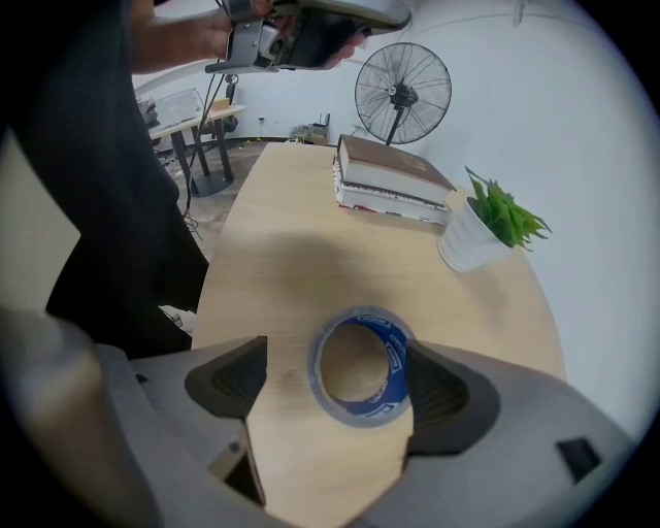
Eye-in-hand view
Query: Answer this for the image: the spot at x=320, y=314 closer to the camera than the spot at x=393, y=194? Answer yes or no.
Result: yes
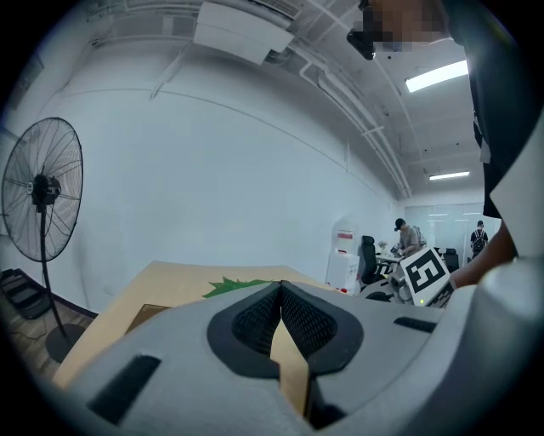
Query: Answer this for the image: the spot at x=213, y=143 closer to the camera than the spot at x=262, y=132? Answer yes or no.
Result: yes
